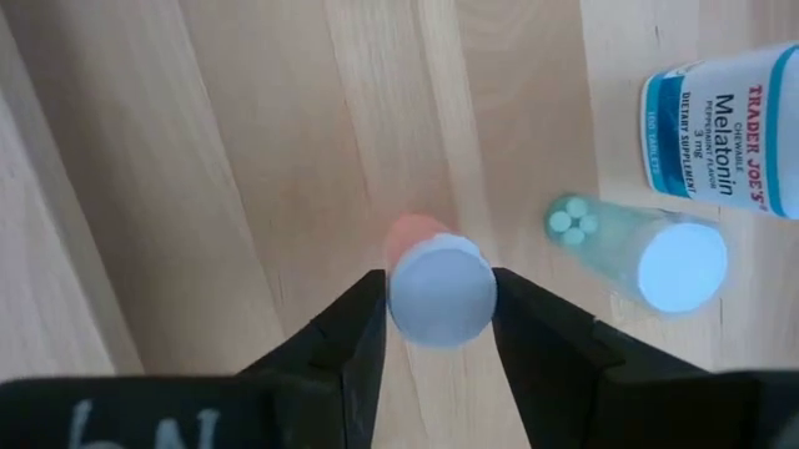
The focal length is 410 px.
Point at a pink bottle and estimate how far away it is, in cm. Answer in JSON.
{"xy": [430, 287], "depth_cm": 9.7}
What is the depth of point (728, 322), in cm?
18.7
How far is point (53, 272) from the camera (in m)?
0.109
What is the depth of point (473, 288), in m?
0.098
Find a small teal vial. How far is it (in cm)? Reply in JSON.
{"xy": [637, 250], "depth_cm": 11.1}
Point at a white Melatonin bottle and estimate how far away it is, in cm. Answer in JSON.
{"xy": [732, 125], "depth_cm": 12.1}
